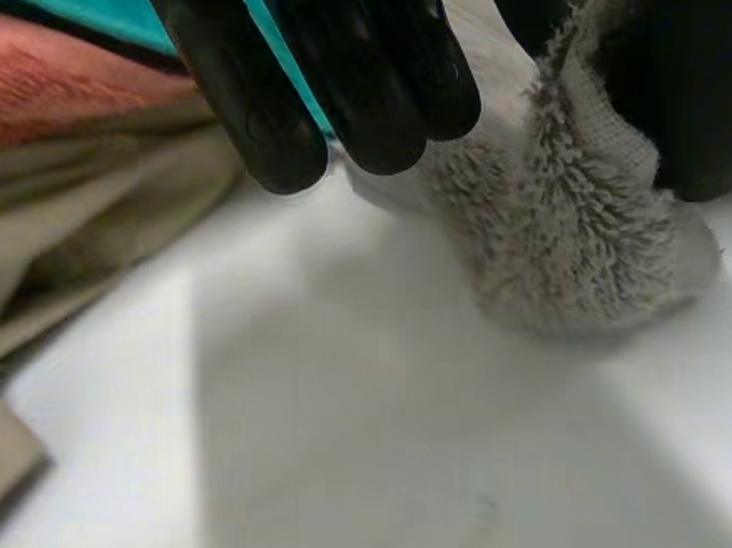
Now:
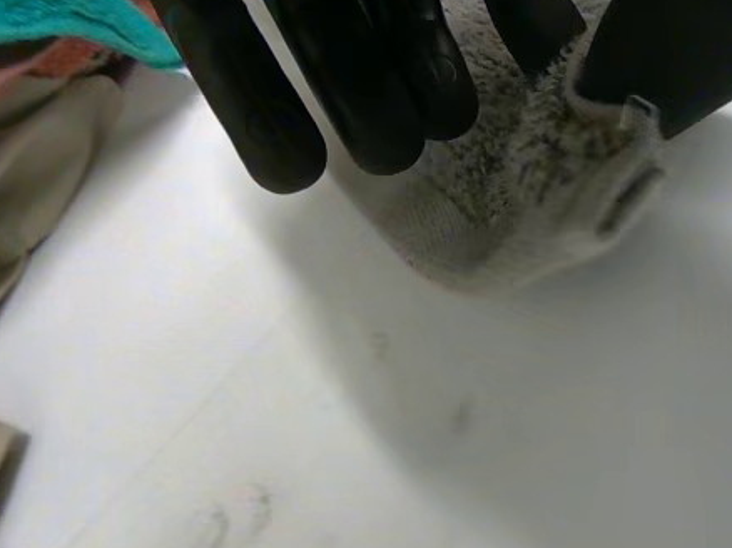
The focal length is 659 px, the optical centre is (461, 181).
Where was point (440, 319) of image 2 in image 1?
[574, 511]
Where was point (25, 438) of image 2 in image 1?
[51, 462]
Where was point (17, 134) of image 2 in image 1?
[171, 145]
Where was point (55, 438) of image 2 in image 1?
[78, 477]
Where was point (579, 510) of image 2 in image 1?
out of view
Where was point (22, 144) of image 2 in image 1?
[172, 156]
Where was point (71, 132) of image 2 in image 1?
[218, 159]
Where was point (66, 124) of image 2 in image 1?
[217, 150]
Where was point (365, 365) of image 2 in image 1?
[460, 534]
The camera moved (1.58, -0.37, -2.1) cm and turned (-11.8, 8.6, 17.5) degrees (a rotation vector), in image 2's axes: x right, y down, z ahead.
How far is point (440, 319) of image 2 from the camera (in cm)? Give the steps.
In image 1: (574, 511)
Lens distortion: small
With the camera's turn undone = (574, 511) rotated by (11.8, -8.6, -17.5) degrees = (536, 322)
Disparity in x = 536 − 440 = 96 px
Pixels from centre = 536 − 461 = 75 px
Depth = (focal length × move right − pixels from centre × move ahead) ÷ disparity = (659 × 1.58 − 75 × (-2.1)) ÷ 96 = (1041.22 − (-157.5)) ÷ 96 = 1198.72 ÷ 96 = 12.5 cm
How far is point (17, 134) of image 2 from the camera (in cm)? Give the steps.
In image 1: (171, 145)
Lens distortion: small
With the camera's turn undone = (171, 145) rotated by (11.8, -8.6, -17.5) degrees = (19, 115)
Disparity in y = 115 − 134 = -19 px
Pixels from centre = 115 − 181 = -66 px
Depth = (focal length × move down − pixels from centre × move ahead) ÷ disparity = (659 × (-0.37) − (-66) × (-2.1)) ÷ (-19) = (-243.83 − 138.6) ÷ (-19) = -382.43 ÷ (-19) = 20.1 cm
